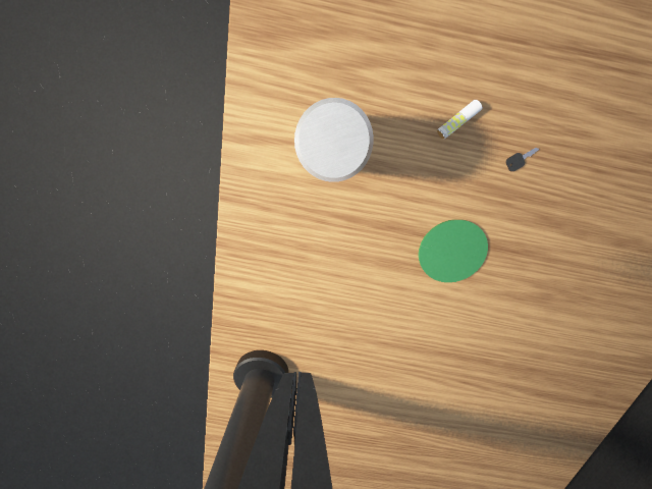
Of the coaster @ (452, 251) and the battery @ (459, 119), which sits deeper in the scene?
The coaster.
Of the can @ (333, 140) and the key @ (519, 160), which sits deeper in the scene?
The key.
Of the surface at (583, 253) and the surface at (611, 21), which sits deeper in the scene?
The surface at (583, 253).
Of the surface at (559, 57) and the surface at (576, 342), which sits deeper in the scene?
The surface at (576, 342).
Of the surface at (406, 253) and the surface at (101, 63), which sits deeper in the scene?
The surface at (101, 63).
